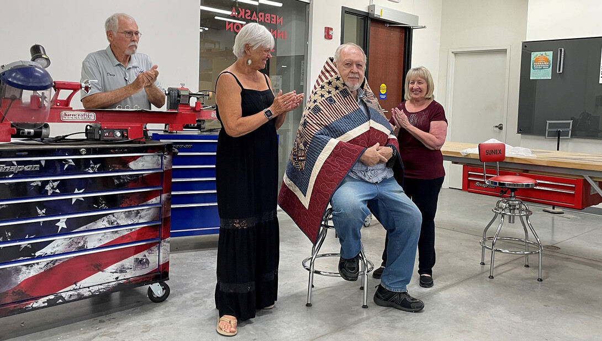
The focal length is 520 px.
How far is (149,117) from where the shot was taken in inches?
143

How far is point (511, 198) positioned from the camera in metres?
3.98

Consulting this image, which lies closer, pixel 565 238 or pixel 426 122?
pixel 426 122

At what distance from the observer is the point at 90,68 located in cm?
358

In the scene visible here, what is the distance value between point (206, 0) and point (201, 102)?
5.73ft

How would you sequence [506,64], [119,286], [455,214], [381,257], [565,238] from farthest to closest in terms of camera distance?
1. [506,64]
2. [455,214]
3. [565,238]
4. [381,257]
5. [119,286]

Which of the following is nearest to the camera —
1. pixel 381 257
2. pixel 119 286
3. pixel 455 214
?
pixel 119 286

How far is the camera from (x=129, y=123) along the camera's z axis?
11.0ft

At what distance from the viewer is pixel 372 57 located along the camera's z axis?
7426 millimetres

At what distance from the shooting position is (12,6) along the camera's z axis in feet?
13.6

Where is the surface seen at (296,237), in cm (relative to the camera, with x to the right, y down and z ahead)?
(-4, 64, 499)

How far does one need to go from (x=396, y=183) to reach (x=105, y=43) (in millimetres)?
3005

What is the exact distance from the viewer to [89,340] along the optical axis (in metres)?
2.64

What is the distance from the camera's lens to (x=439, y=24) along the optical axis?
27.9ft

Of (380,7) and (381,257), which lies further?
(380,7)

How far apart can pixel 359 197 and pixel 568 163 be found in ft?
5.59

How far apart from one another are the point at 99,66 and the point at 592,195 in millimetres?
3700

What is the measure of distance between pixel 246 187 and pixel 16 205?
111 centimetres

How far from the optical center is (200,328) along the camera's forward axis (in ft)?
9.34

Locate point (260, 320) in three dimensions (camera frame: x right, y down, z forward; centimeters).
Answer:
(-23, 86, 298)

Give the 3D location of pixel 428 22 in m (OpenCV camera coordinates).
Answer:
(2.02, -2.34, 8.27)

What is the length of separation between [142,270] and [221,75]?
1218mm
